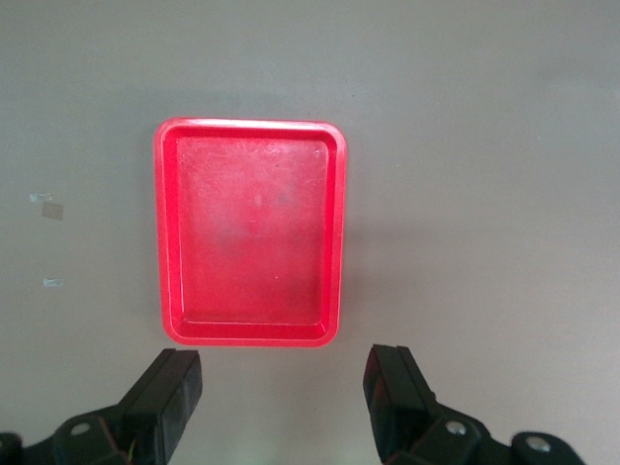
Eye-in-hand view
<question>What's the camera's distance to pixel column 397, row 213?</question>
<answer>0.578 m.</answer>
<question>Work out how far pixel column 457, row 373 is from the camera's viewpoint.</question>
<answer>0.634 m.</answer>
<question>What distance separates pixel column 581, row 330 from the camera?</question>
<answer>0.622 m.</answer>
